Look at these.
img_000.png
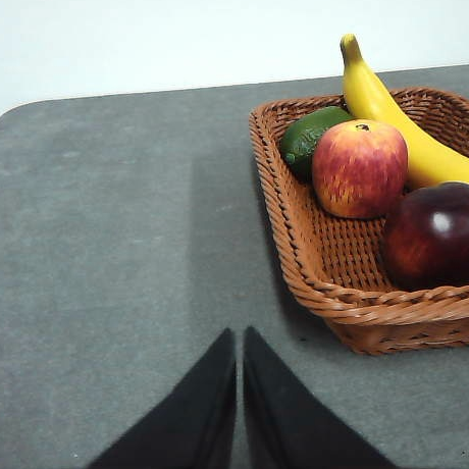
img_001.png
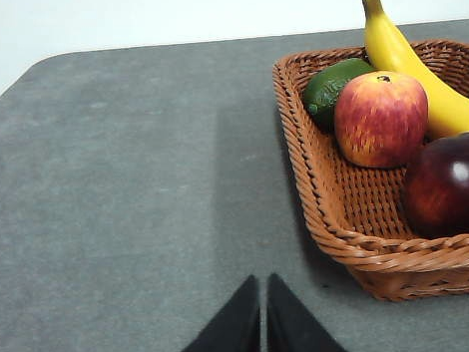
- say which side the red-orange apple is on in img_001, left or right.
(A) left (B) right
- B
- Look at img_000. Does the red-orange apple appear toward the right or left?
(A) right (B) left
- A
